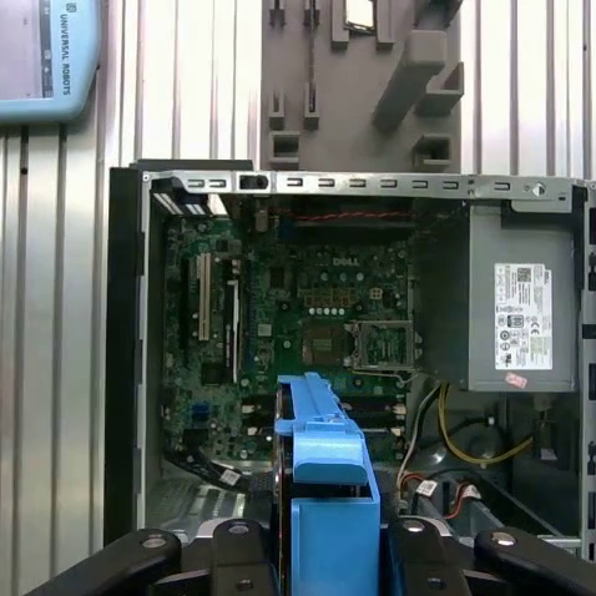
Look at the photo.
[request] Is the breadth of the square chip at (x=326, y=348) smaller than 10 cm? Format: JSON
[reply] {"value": true}
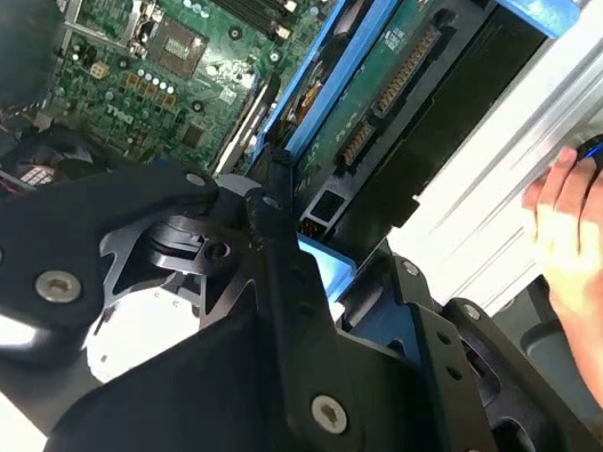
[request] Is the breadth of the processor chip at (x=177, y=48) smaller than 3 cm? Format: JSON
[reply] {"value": false}
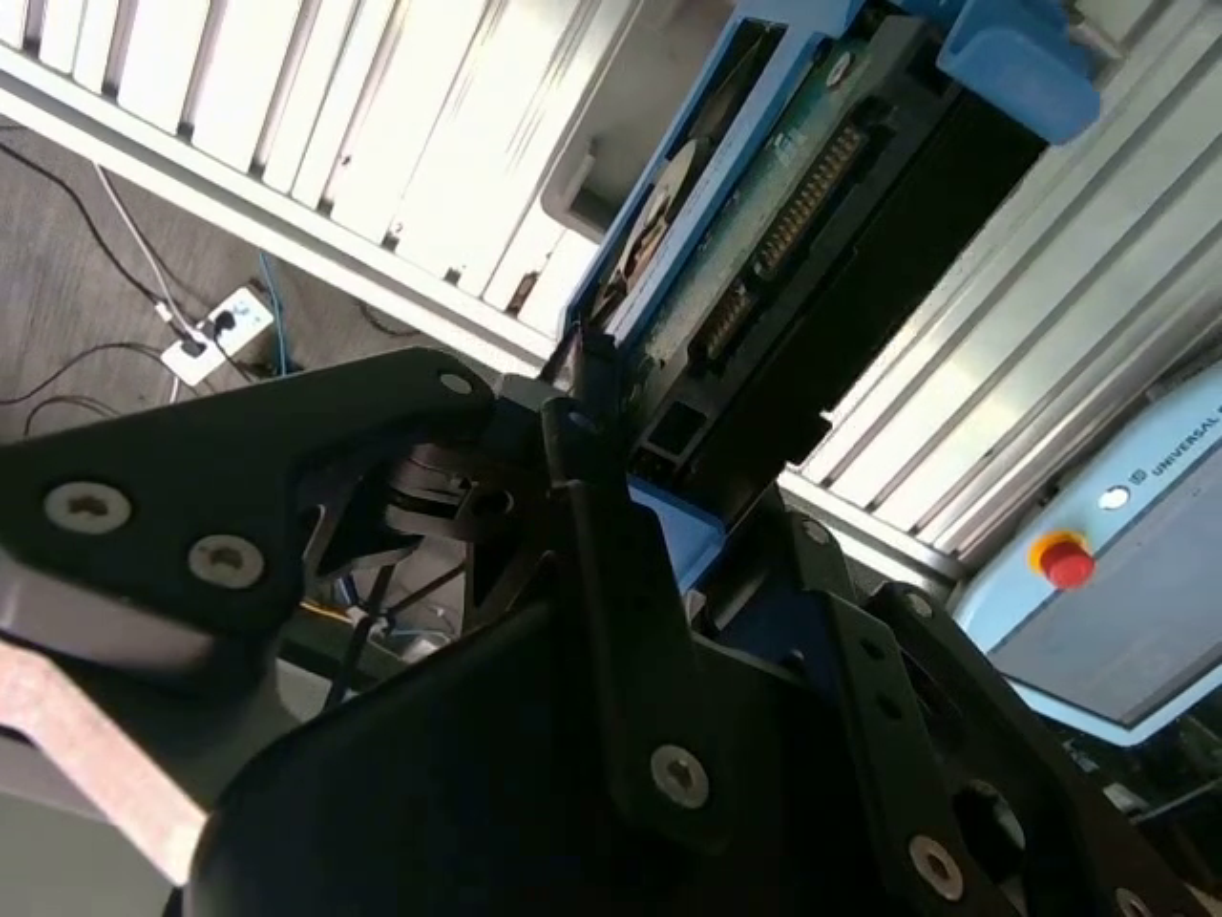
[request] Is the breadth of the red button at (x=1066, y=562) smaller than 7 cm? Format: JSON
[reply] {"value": true}
